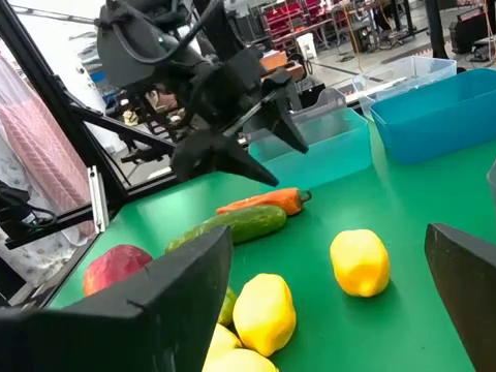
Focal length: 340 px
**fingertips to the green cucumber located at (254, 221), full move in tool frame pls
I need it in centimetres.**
6.0 left / 14.0 down / 30.0 forward

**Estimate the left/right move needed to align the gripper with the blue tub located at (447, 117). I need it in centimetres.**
20.4 right

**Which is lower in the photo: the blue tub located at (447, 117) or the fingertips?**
the fingertips

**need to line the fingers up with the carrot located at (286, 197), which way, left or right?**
left

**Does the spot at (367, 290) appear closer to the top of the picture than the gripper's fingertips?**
no

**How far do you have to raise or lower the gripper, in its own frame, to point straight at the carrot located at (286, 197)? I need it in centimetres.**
12.1 down

